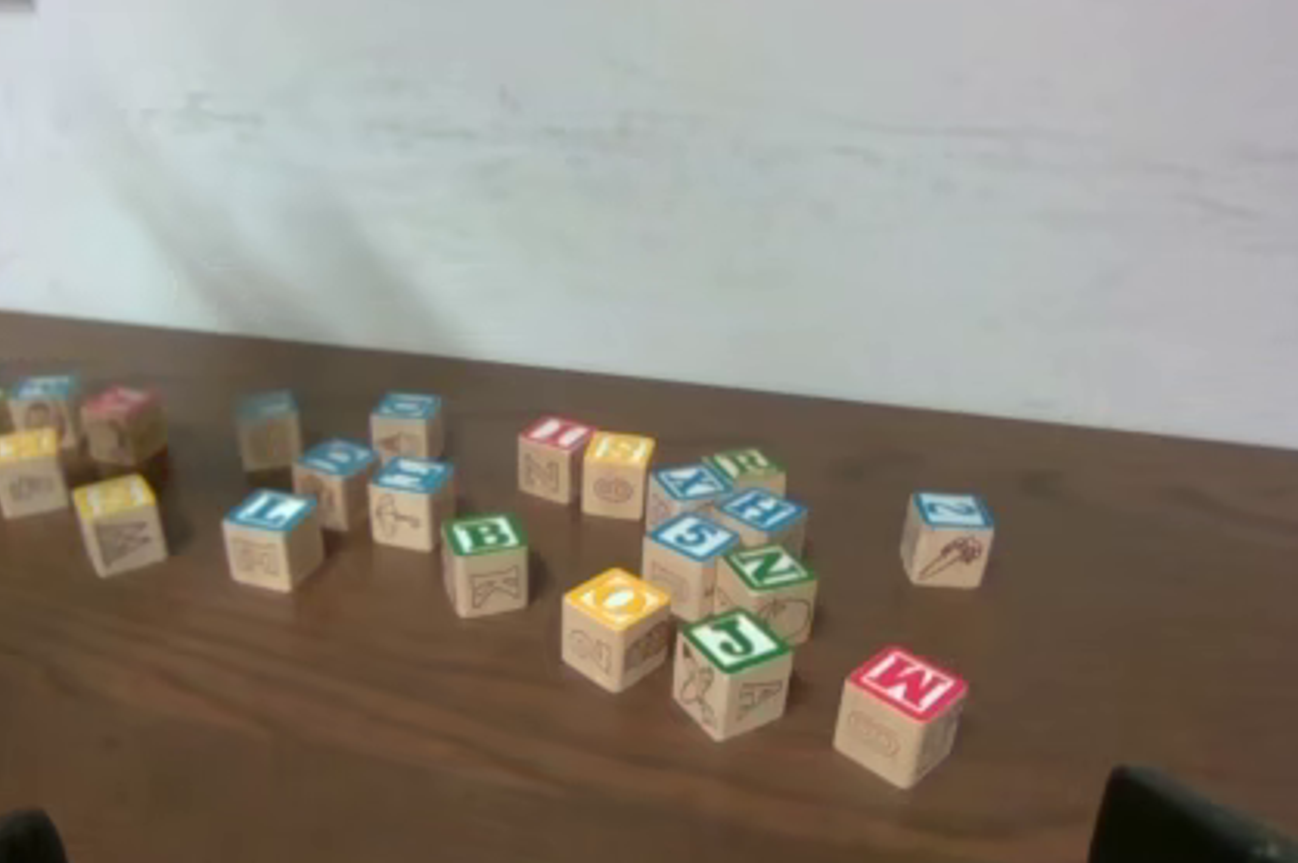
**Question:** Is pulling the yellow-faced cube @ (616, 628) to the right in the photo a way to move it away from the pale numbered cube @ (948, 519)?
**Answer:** no

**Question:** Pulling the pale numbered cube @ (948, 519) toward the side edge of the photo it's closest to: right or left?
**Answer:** right

